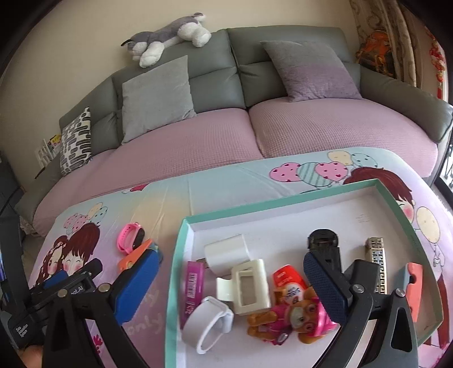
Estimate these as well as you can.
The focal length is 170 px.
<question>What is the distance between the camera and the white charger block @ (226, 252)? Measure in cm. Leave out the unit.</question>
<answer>16.1</answer>
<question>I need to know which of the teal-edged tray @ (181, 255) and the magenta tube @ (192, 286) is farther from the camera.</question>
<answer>teal-edged tray</answer>
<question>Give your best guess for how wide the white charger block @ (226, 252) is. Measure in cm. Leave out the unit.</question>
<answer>4.2</answer>
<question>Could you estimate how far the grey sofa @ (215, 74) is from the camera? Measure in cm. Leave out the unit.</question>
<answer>73.2</answer>
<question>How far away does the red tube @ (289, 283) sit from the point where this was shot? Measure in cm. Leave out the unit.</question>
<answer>14.1</answer>
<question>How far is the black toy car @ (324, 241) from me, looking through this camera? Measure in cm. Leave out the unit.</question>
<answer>15.9</answer>
